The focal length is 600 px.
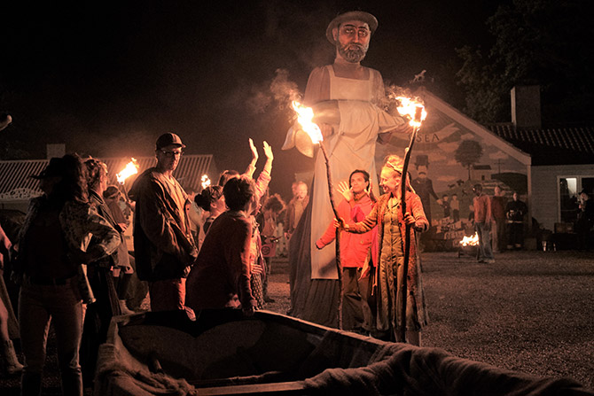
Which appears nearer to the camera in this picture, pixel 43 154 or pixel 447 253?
pixel 447 253

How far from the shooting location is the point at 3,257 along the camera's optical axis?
5.12 metres

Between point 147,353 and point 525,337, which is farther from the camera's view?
point 525,337

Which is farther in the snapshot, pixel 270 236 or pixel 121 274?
pixel 270 236

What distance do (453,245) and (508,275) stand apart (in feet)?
37.2

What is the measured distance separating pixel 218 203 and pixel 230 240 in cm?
252

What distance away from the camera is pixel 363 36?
23.4ft

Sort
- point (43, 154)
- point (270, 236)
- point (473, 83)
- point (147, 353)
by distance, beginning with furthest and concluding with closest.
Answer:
point (43, 154), point (473, 83), point (270, 236), point (147, 353)

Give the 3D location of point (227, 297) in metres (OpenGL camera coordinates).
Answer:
(-0.52, -0.74, -4.50)

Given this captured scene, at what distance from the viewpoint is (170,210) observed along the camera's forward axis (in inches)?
203

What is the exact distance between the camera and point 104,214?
5074mm

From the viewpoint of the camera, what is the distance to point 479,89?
43.2 meters

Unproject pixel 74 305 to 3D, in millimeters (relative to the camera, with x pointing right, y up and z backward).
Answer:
(-1507, -728, -4074)

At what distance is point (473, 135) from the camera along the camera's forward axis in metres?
25.6

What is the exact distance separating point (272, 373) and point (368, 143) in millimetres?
4006

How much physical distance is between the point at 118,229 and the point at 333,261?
2.55 m

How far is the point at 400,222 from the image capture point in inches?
223

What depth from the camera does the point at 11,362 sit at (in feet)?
18.2

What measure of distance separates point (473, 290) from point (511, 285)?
1068 millimetres

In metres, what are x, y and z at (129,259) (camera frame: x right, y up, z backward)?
(-2.72, -0.99, -9.77)

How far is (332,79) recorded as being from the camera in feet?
23.6

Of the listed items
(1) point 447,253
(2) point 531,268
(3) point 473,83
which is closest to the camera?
(2) point 531,268

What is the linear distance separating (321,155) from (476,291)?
5534mm
